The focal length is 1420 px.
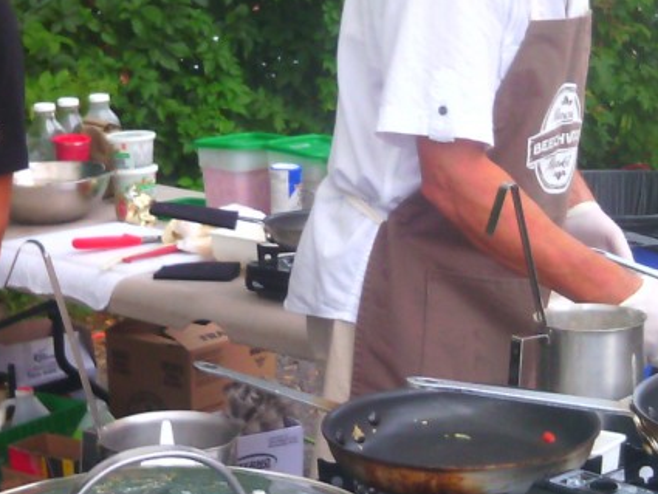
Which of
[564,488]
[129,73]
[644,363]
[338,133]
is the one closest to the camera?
[564,488]

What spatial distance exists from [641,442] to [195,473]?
693 mm

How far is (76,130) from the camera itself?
4733mm

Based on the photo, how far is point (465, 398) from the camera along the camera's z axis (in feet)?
6.11

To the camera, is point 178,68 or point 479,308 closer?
point 479,308

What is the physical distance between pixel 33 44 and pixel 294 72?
4.95 ft

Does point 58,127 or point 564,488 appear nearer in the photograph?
point 564,488

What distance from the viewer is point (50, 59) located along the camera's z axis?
6.12 meters

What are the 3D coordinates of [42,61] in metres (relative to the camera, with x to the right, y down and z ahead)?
(-1.24, -0.80, 6.14)

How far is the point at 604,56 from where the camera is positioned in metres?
8.36

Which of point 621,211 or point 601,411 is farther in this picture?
point 621,211

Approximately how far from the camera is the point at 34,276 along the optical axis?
12.3ft

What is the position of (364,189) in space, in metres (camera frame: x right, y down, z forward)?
(0.06, -0.10, 2.59)

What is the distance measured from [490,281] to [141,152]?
2.31m

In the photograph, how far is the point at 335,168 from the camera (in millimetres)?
2647

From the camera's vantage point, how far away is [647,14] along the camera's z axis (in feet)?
29.1

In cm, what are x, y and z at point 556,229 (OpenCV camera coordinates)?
(38, -3, 240)

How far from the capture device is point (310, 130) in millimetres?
7053

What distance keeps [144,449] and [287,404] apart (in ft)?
8.82

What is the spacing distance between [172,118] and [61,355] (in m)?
2.38

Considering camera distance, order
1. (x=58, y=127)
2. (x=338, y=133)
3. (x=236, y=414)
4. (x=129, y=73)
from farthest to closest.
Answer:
1. (x=129, y=73)
2. (x=58, y=127)
3. (x=236, y=414)
4. (x=338, y=133)

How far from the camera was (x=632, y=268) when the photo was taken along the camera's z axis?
263cm

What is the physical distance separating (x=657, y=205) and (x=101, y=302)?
2.17m
